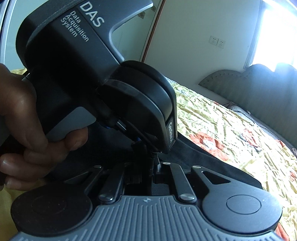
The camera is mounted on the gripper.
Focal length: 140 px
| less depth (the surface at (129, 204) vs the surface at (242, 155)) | surface at (129, 204) |
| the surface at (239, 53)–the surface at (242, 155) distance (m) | 1.33 |
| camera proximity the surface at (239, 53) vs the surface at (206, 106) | surface at (206, 106) |
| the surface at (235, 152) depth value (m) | 0.30 |
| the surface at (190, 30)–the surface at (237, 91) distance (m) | 0.85 |
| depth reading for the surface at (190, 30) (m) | 1.24 |
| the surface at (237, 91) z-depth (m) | 1.16 |
